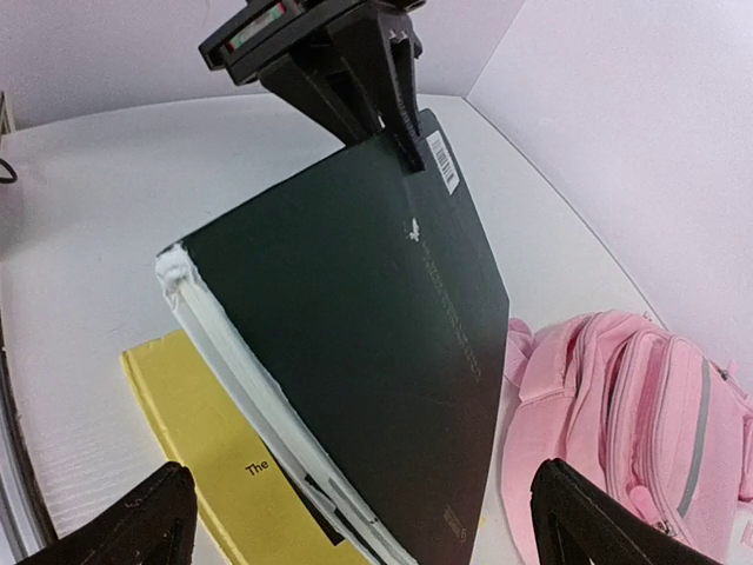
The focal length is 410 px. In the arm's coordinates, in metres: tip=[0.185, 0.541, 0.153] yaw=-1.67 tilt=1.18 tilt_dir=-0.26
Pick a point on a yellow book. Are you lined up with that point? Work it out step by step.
Yellow book: pixel (252, 511)
Spot straight below the gripper: (373, 488)
Error right in the picture ≈ -0.018 m
Error up in the picture ≈ 0.005 m (measured in the arm's xy plane; from this camera angle, the point appears below the landing spot)
Picture right, in the arm's axes = (cos(yaw), sin(yaw)) = (cos(-1.67), sin(-1.67)) = (-0.099, -0.995)
Picture up, in the arm's axes = (-sin(yaw), cos(yaw)) = (0.995, -0.099)
Move = error right × picture right + error up × picture up = -0.018 × (-0.099, -0.995) + 0.005 × (0.995, -0.099) = (0.007, 0.017) m
New position = tip + move = (0.185, 0.541) + (0.007, 0.017) = (0.192, 0.558) m
Distance to move = √(0.007² + 0.017²) = 0.018 m
Lined up (within 0.02 m)? 0.018 < 0.02, so yes
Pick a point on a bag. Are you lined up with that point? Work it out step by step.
Bag: pixel (624, 400)
Spot straight below the gripper: (373, 488)
Error right in the picture ≈ 0.218 m
Error up in the picture ≈ 0.068 m
Picture right, in the arm's axes = (cos(yaw), sin(yaw)) = (cos(-1.67), sin(-1.67)) = (-0.099, -0.995)
Picture up, in the arm's axes = (-sin(yaw), cos(yaw)) = (0.995, -0.099)
Move = error right × picture right + error up × picture up = 0.218 × (-0.099, -0.995) + 0.068 × (0.995, -0.099) = (0.046, -0.224) m
New position = tip + move = (0.185, 0.541) + (0.046, -0.224) = (0.231, 0.317) m
Distance to move = √(0.046² + (-0.224)²) = 0.229 m
Lined up (within 0.02 m)? 0.229 ≥ 0.02, so no
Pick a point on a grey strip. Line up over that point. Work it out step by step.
Grey strip: pixel (694, 473)
Spot straight below the gripper: (373, 488)
Error right in the picture ≈ 0.262 m
Error up in the picture ≈ 0.001 m
Picture right, in the arm's axes = (cos(yaw), sin(yaw)) = (cos(-1.67), sin(-1.67)) = (-0.099, -0.995)
Picture up, in the arm's axes = (-sin(yaw), cos(yaw)) = (0.995, -0.099)
Move = error right × picture right + error up × picture up = 0.262 × (-0.099, -0.995) + 0.001 × (0.995, -0.099) = (-0.025, -0.261) m
New position = tip + move = (0.185, 0.541) + (-0.025, -0.261) = (0.160, 0.280) m
Distance to move = √((-0.025)² + (-0.261)²) = 0.262 m
Lined up to begin with (within 0.02 m)? 0.262 ≥ 0.02, so no
